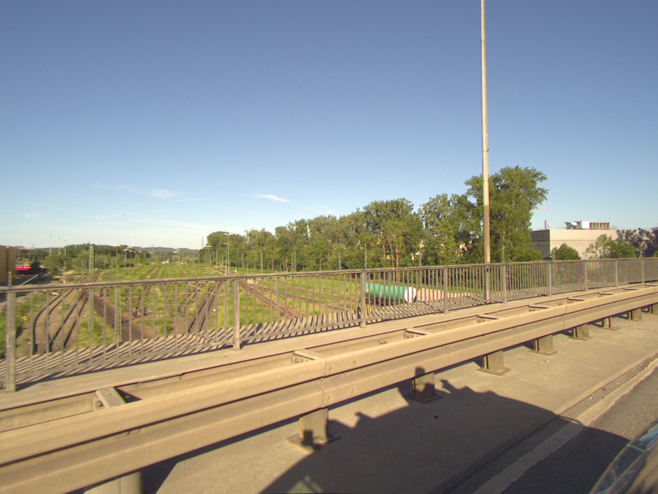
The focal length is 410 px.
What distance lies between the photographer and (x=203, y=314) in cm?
6877

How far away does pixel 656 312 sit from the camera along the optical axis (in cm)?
874

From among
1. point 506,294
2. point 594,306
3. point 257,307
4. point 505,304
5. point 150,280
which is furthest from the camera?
point 257,307

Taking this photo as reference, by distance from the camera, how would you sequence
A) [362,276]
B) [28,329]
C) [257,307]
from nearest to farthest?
[362,276]
[28,329]
[257,307]

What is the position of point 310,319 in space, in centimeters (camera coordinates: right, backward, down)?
(-297, -6424, 1098)

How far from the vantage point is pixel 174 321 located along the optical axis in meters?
60.7

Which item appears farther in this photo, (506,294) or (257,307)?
(257,307)

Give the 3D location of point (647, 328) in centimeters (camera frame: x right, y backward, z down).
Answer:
(537, -714, 132)

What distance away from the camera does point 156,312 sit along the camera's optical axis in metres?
69.8

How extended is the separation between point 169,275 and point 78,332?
190 feet

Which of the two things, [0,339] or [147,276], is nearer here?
[147,276]

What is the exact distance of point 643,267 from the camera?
16.2 metres

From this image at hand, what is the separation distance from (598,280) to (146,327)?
55030 mm

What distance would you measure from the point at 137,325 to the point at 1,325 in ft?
56.1

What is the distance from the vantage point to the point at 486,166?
10500mm

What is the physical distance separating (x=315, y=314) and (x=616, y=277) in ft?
182

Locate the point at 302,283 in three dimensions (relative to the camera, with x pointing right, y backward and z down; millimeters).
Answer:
(-426, -6345, 543)

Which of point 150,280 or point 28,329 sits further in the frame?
point 28,329

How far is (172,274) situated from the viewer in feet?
16.3

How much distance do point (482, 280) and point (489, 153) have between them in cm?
318

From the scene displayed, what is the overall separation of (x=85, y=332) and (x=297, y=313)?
106ft

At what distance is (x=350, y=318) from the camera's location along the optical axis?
6348 cm

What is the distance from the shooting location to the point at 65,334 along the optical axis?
5137 cm
